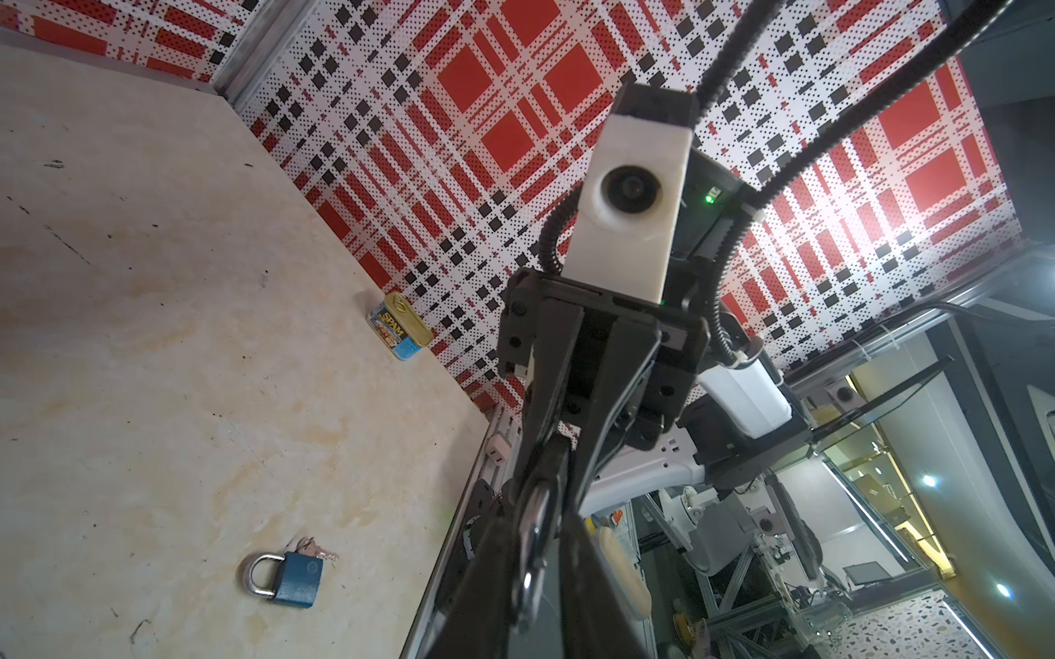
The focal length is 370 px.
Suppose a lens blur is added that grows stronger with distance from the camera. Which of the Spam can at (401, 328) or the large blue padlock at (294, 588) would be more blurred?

the Spam can

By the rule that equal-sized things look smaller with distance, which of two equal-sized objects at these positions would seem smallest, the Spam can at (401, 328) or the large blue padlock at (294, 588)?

the Spam can

